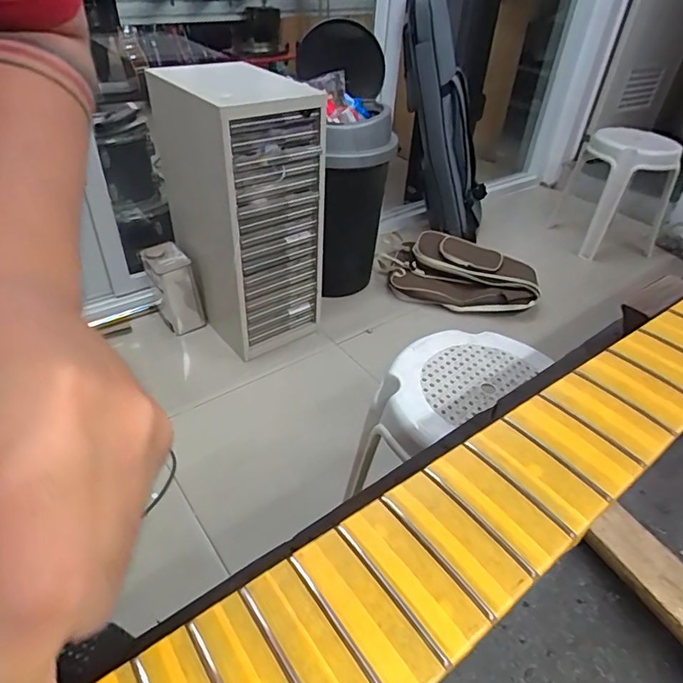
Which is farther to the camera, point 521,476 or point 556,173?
point 556,173

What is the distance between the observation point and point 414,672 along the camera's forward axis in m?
0.131

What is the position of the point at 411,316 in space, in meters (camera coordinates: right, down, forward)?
(0.242, -0.088, 1.703)

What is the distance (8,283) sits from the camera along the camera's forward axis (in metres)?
0.180

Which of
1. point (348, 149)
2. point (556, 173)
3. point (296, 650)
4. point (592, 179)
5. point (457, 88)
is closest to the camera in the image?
point (296, 650)

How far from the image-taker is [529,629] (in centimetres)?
19.9

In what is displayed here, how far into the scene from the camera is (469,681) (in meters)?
0.184

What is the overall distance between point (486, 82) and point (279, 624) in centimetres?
287.7

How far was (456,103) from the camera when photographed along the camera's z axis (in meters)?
1.744

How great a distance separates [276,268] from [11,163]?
1127 mm

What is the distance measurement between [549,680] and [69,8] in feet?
1.404

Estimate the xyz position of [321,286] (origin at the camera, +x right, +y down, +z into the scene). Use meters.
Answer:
(-0.061, -0.167, 1.473)

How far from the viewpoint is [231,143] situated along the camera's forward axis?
1083mm

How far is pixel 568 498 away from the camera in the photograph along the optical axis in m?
0.173

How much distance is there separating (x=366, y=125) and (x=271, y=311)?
60.7cm

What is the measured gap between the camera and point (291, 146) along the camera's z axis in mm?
1173

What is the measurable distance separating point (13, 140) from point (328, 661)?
268 mm

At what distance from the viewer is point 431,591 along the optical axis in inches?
5.76

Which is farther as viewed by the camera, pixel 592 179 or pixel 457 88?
pixel 592 179

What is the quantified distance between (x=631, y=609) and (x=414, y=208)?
6.654 feet

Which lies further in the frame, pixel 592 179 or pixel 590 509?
pixel 592 179

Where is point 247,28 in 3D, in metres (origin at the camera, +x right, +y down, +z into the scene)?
(-0.318, -1.059, 1.659)

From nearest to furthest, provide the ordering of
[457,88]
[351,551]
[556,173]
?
[351,551] → [457,88] → [556,173]
